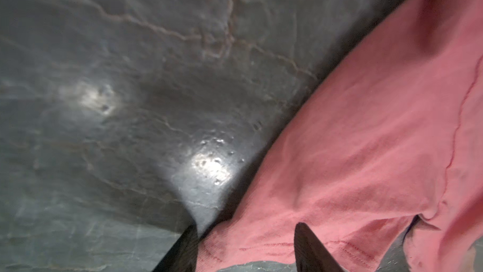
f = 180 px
How big is the sideways gap from the hand to the red shirt at 363,135, and which way? Answer: For the red shirt at 363,135: 5.5 cm to the right.
What is the distance between the camera and the red shirt at 363,135? Answer: I'd estimate 8.2 cm.
In the hand cam, gripper up or down to aim squarely at the red shirt at 363,135? Answer: Go up.
